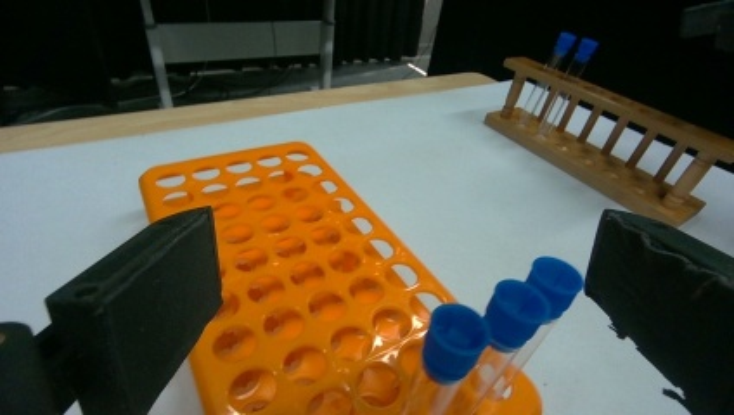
Would sliding the blue cap at column 457, row 336 rightward in the image start closing the horizontal gap to the blue-capped test tube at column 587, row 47?

Yes

Tap the blue-capped test tube on its left side, camera view. Does the blue-capped test tube end up closer or farther, relative to the blue cap at column 457, row 336?

Farther

Pushing the wooden test-tube rack at column 658, row 199 from its right side in the image, would it travel toward the middle or the edge of the photo?

The middle

Under the rule 'ignore the blue-capped test tube unless it is the farther of it and the blue cap at column 457, row 336 from the lens', is the blue-capped test tube ignored?

No

If this scene were split into depth-ordered layers for compositing, would the layer for the blue-capped test tube sit below the layer for the blue cap at column 457, row 336?

Yes

